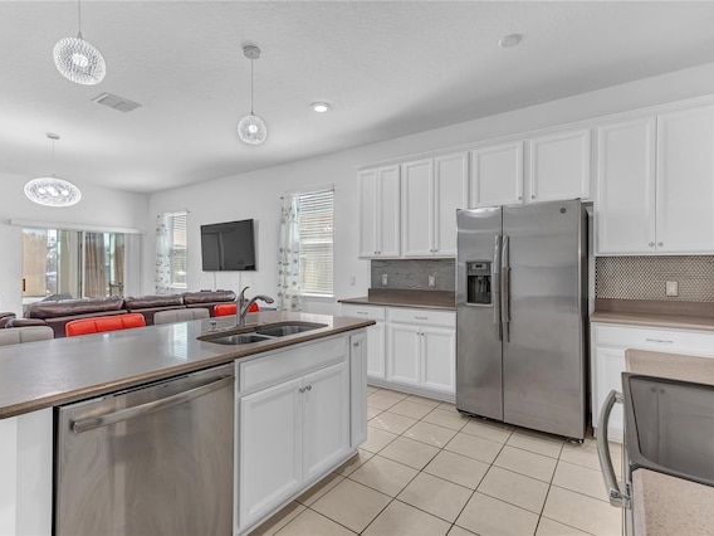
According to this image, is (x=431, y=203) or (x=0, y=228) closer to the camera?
(x=431, y=203)

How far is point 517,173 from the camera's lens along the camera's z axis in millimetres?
3285

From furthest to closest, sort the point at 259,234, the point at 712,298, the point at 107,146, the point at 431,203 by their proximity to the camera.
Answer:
the point at 259,234 → the point at 107,146 → the point at 431,203 → the point at 712,298

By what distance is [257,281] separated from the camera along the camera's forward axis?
19.7ft

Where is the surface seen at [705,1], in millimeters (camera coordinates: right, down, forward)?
(2046, -1559, 2191)

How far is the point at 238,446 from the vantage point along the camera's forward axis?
5.53 ft

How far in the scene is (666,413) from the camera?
1095mm

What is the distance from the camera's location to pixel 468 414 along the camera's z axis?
3256 mm

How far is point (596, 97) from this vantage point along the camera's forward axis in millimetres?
3298

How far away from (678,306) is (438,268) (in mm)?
2021

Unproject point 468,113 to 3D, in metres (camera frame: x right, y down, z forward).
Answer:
(1.13, -1.56, 3.78)

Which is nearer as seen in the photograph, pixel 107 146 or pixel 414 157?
pixel 414 157

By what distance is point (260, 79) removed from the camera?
10.2 feet

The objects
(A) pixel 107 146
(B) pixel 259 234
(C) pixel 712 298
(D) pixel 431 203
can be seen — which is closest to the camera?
(C) pixel 712 298

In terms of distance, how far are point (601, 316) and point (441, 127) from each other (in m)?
2.51

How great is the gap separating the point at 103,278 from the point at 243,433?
746cm

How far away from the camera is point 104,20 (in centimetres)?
234

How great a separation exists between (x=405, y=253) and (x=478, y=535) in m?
2.61

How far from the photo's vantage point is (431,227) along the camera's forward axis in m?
3.81

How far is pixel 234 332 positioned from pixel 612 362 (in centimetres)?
264

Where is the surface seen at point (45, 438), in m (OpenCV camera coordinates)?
(-0.95, 0.52, 1.15)

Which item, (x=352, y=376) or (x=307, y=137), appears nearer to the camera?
(x=352, y=376)

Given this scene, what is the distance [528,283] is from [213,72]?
9.83 ft
